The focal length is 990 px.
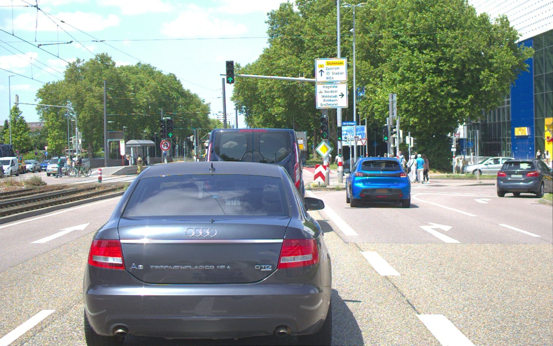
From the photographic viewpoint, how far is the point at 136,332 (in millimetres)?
6517

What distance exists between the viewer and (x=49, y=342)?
7.90m

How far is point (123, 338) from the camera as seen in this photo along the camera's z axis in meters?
6.54

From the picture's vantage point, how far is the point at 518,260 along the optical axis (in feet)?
46.5

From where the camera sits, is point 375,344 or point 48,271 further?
point 48,271

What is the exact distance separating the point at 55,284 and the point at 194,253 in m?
5.25

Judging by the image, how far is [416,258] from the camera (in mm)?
14496

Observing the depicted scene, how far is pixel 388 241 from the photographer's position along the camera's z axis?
17.1 metres

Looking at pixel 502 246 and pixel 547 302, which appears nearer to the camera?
pixel 547 302

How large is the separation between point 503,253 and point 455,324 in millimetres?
6805

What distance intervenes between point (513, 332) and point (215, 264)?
3.15 m

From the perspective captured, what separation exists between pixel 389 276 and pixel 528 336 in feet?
13.1

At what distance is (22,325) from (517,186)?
105 ft

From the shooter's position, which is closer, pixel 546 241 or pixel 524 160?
pixel 546 241

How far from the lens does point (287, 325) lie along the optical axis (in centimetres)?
658

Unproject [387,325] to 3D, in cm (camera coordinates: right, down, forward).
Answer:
(100, 137, 868)

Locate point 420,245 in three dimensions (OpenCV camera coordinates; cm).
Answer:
(242, 126, 1646)

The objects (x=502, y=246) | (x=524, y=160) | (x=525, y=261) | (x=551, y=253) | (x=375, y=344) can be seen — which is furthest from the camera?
(x=524, y=160)

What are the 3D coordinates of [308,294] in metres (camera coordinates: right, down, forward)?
(0.22, 0.82, 6.57)

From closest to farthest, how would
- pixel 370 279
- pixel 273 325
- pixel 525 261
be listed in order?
1. pixel 273 325
2. pixel 370 279
3. pixel 525 261

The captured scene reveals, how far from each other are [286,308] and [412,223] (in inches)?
595

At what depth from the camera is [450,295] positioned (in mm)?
10576

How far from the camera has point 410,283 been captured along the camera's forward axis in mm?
11472
